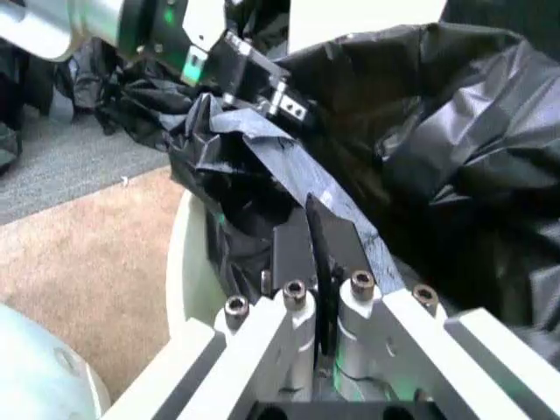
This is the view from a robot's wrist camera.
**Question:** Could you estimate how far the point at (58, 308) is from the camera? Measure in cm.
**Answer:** About 55.3 centimeters

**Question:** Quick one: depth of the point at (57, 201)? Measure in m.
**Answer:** About 0.699 meters

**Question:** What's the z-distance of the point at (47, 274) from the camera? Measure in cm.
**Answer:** About 59.2 centimeters

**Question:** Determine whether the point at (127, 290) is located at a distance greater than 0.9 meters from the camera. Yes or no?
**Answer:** No

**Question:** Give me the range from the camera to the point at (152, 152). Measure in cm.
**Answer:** About 79.4 centimeters

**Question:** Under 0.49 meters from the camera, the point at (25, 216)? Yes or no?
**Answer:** No

